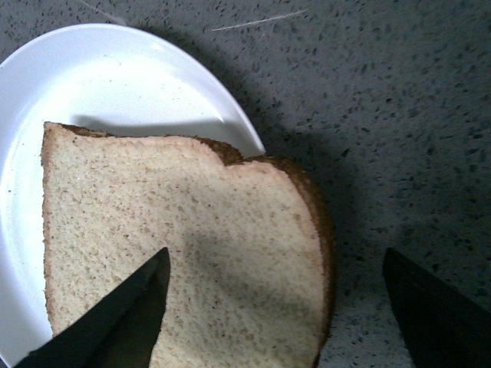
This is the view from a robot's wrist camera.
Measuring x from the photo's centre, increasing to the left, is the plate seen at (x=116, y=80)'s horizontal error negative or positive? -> Positive.
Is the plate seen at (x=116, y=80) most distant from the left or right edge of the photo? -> Right.
